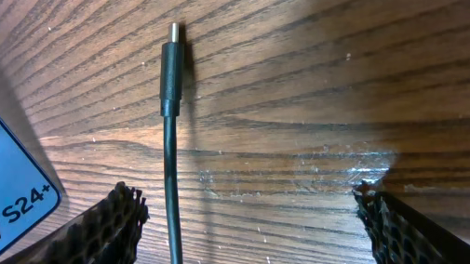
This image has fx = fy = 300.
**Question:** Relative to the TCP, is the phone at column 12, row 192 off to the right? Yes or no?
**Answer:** No.

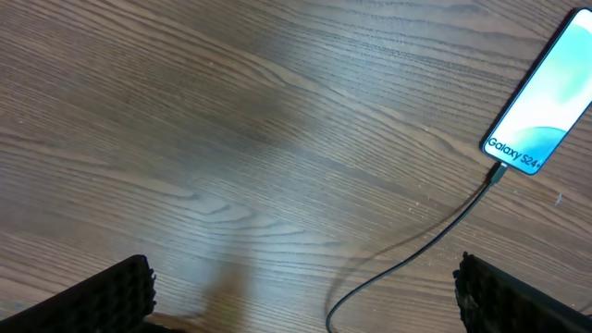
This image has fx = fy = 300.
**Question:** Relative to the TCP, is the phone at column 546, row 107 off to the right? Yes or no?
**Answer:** Yes.

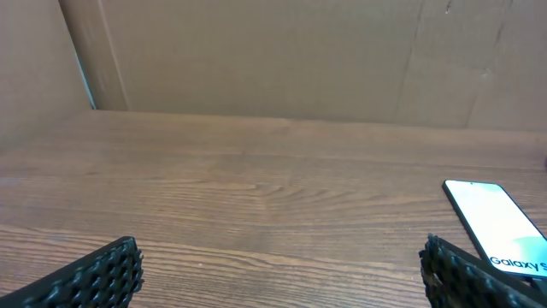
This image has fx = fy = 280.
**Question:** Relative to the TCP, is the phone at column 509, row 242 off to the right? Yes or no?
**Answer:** Yes.

